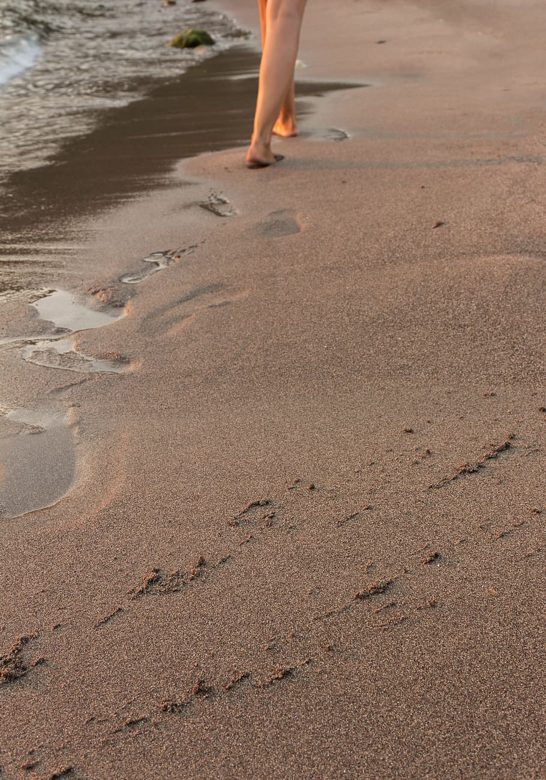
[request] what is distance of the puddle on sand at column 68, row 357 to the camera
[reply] 3.50 meters
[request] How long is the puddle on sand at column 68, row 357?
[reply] 0.32 meters
